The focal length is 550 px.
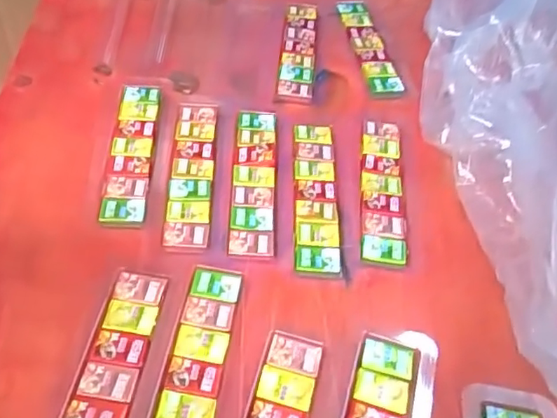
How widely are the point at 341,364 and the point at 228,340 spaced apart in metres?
0.058

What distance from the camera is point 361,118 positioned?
40.9cm

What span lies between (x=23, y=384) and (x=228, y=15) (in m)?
0.345

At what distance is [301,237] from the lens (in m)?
0.326

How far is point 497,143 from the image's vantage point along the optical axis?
32.9 cm

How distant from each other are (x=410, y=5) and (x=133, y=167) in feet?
1.105

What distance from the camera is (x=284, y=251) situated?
1.055 ft

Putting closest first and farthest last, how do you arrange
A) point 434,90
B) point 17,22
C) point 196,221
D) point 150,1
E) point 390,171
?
point 196,221
point 390,171
point 434,90
point 150,1
point 17,22

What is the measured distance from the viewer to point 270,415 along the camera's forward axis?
0.256 meters

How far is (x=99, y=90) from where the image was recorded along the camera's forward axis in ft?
1.339

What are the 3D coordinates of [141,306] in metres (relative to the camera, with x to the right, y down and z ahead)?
(-0.071, 0.050, 0.284)

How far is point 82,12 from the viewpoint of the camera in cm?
47.4

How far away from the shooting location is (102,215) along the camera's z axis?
0.322 m

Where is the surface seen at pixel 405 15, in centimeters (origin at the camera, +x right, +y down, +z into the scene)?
(12.3, -18.7, 54.0)

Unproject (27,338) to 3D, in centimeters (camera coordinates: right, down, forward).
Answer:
(-12.6, 6.5, 27.6)

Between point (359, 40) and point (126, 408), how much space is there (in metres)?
0.344

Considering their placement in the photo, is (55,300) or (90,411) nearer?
(90,411)

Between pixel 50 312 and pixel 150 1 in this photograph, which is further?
pixel 150 1

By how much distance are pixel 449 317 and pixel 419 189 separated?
0.094 meters

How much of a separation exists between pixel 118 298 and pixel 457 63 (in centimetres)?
27.6

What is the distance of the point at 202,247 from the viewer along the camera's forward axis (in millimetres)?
315

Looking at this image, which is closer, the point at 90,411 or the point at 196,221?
the point at 90,411

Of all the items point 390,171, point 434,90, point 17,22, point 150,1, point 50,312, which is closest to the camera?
point 50,312
